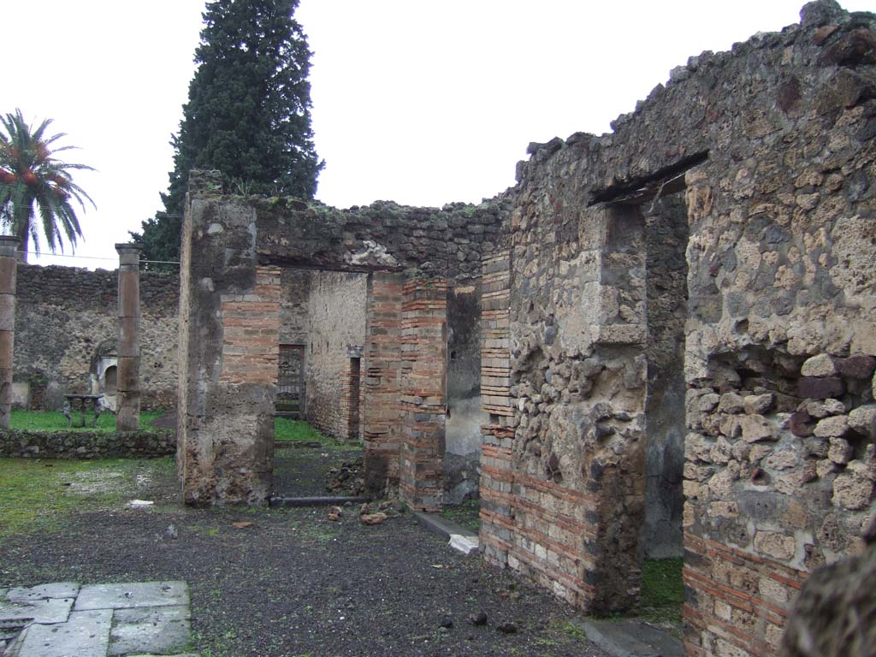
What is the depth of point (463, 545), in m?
7.465
